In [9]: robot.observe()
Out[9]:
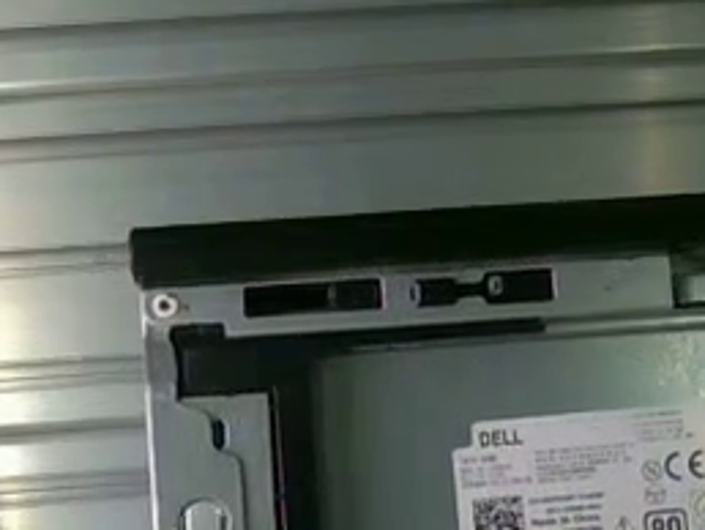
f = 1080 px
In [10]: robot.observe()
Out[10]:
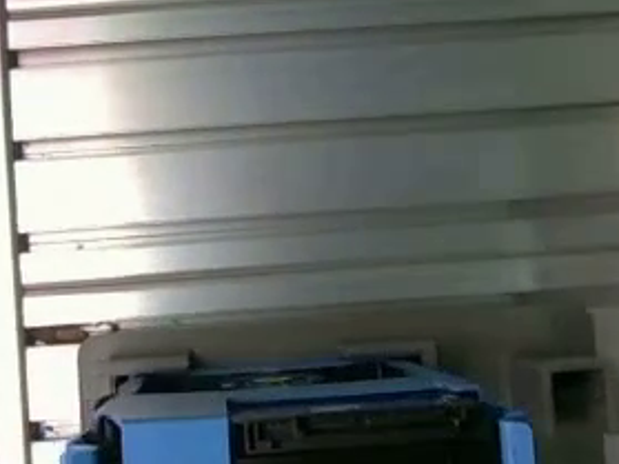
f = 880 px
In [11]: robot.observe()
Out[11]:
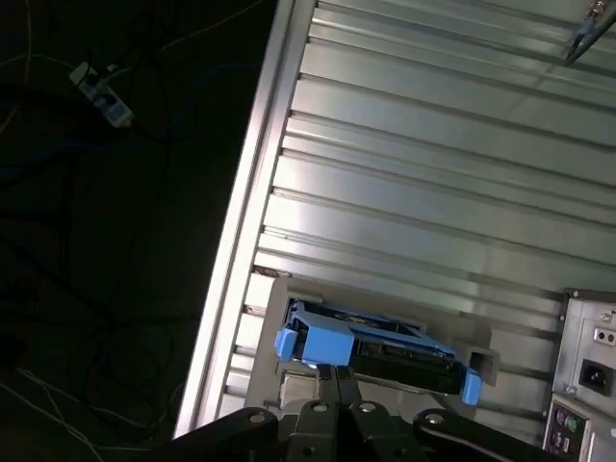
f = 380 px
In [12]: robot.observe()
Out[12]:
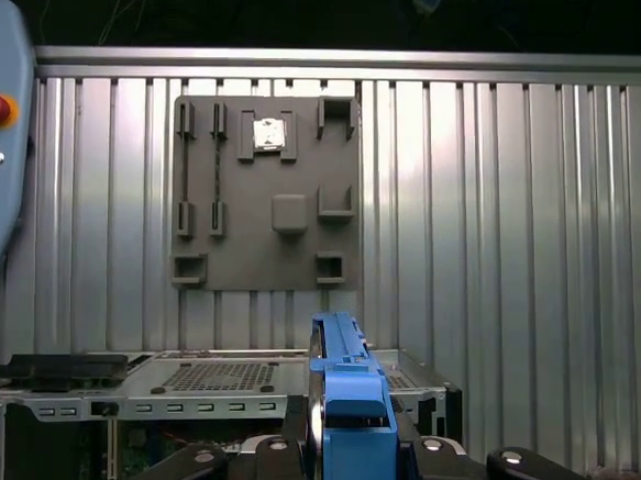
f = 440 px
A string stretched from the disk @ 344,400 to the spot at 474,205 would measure 42.5cm.
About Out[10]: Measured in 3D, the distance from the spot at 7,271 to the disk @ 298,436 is 19.3cm.
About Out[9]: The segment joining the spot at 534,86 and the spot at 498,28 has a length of 2.4cm.
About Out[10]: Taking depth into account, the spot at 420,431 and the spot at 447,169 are 18.4cm apart.
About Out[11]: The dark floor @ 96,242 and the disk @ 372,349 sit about 119.3cm from each other.
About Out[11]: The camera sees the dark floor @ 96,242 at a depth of 118.4cm.
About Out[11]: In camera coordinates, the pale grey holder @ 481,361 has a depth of 33.9cm.
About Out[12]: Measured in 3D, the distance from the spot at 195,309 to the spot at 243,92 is 25.0cm.
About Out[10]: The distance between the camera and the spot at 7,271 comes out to 36.2cm.
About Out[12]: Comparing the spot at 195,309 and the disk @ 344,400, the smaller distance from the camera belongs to the disk @ 344,400.
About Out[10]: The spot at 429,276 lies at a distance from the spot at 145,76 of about 14.9cm.
